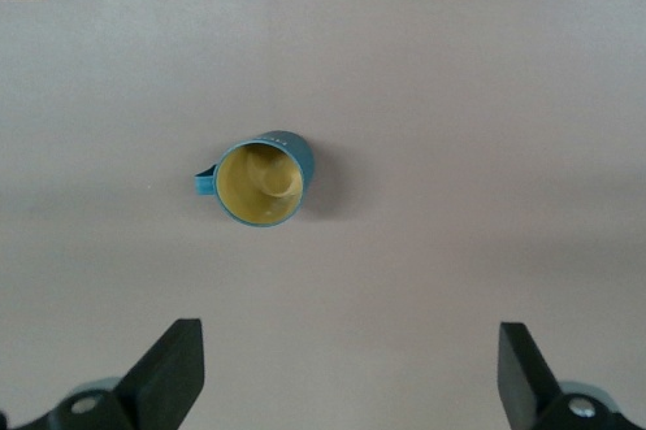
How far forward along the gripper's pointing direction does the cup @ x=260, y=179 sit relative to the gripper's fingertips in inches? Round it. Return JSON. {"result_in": 15}
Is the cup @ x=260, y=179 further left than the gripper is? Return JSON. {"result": true}
